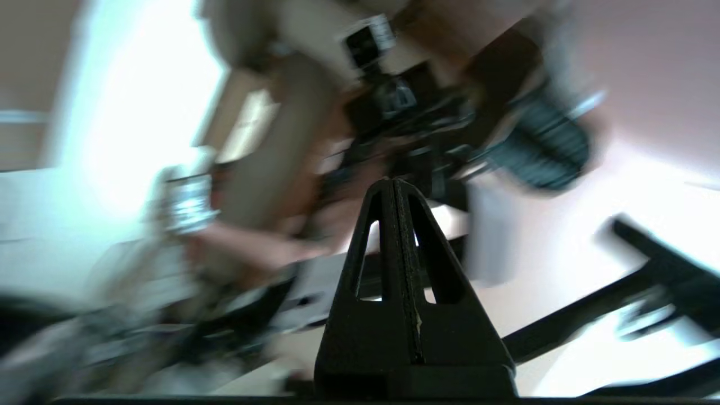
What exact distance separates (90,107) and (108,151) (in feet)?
0.44

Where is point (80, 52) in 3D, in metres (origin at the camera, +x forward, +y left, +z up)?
(0.591, 0.446, 0.250)

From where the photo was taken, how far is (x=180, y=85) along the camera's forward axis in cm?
93.2

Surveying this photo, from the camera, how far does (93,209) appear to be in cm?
80.9

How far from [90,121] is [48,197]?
156mm

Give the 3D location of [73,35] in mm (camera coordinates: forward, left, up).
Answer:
(565, 436, 264)

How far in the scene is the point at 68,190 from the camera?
70.5 cm

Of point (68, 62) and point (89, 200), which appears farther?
point (89, 200)

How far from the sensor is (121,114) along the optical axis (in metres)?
0.77

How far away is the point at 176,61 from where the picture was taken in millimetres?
876

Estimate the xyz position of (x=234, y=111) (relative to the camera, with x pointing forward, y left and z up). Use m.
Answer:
(1.152, 0.384, 0.300)

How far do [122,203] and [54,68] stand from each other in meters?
0.43

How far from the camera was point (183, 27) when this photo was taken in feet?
2.72

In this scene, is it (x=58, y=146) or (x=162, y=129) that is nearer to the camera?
(x=58, y=146)

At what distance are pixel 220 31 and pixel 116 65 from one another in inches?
14.37

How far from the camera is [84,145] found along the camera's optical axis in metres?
0.69

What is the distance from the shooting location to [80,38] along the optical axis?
0.58 meters

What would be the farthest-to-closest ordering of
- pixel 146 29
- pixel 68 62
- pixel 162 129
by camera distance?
pixel 162 129 → pixel 146 29 → pixel 68 62

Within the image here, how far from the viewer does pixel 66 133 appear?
0.64 m

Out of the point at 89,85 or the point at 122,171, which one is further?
the point at 122,171

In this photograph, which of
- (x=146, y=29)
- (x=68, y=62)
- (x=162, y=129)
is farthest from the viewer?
(x=162, y=129)

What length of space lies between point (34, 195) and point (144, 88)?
30.8cm

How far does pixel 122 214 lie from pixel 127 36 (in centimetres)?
45.3
